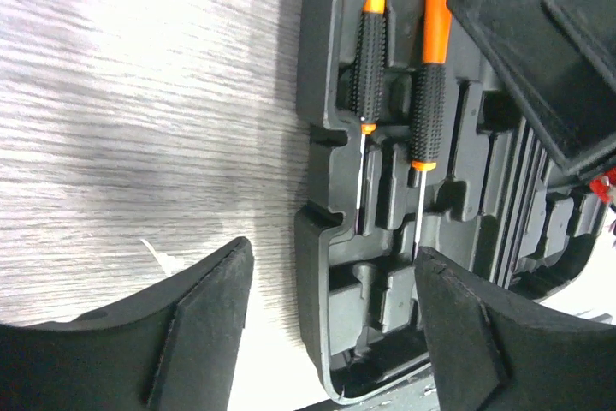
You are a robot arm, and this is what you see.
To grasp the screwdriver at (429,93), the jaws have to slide right.
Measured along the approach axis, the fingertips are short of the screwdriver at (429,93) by 6cm.
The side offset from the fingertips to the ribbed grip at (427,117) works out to 4cm right.
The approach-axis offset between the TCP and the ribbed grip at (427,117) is 6cm.
